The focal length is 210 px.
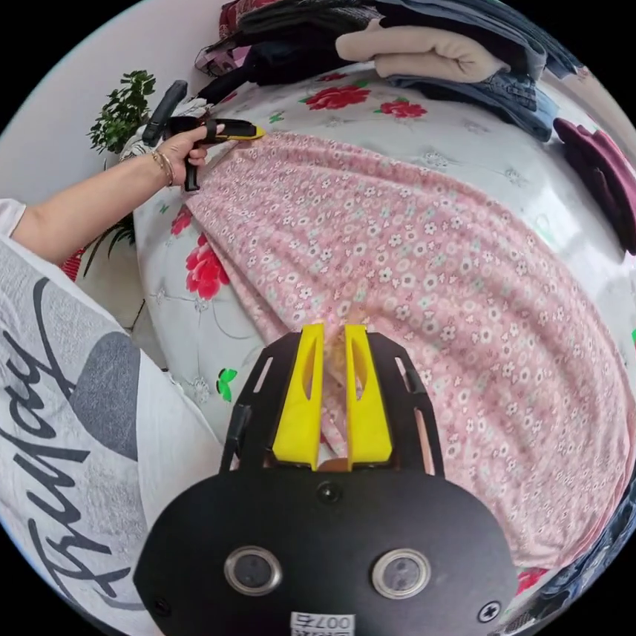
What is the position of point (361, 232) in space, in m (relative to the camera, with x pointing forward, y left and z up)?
(0.194, -0.043, 0.084)

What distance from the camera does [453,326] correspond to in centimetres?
14.5

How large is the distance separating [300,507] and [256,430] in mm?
32

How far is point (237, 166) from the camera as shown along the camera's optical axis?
0.315m

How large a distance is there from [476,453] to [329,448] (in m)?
0.134

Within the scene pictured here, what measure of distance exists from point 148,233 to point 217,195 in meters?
0.253

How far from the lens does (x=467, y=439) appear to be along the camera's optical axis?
4.97 inches

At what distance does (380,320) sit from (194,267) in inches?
11.03

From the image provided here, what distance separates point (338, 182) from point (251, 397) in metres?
0.254

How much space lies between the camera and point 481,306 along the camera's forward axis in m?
0.144

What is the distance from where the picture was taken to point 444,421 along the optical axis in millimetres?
136

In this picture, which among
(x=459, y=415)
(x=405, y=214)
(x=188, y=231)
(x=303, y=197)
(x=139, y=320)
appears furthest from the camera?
(x=139, y=320)

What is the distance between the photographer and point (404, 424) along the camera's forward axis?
0.063m

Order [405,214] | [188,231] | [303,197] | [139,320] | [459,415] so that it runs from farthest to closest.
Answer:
[139,320]
[188,231]
[303,197]
[405,214]
[459,415]

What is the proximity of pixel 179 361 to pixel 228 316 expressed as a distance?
0.351ft

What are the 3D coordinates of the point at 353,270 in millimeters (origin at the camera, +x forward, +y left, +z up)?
(186, -32, 43)

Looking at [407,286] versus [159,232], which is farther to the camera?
[159,232]

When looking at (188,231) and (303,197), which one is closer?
(303,197)

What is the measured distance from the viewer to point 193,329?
253 mm

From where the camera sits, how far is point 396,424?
6.3 cm

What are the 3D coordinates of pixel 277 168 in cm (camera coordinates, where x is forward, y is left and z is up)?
(27.7, 6.2, 23.4)

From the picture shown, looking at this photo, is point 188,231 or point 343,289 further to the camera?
point 188,231

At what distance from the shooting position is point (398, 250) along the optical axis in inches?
6.92
